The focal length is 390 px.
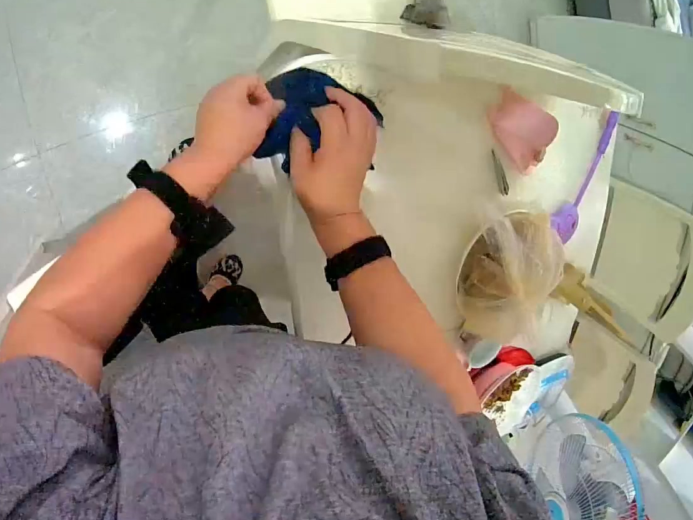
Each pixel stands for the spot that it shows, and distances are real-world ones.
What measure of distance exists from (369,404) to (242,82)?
1.057 ft

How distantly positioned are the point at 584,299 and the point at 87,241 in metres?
0.74

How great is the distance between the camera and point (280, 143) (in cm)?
40.0

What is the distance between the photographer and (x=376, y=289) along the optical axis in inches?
14.63

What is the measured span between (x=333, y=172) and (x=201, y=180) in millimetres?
134

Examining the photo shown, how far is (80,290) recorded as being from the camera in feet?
0.77

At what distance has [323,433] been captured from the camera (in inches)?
8.28

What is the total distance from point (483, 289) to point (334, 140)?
30.7cm

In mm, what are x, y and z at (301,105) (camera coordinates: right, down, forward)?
(-43, -168, 393)

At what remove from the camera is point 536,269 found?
0.51 m

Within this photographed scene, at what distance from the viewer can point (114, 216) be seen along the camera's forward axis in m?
0.27

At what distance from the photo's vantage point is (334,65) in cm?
40.5

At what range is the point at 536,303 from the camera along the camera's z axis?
534mm

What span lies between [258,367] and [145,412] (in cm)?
8.0

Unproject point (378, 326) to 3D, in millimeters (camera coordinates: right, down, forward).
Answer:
(31, 63, 362)

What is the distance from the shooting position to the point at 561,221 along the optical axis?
2.046ft

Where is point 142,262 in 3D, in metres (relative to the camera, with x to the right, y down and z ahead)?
(-0.163, 0.000, 0.280)

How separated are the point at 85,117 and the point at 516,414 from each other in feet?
4.49
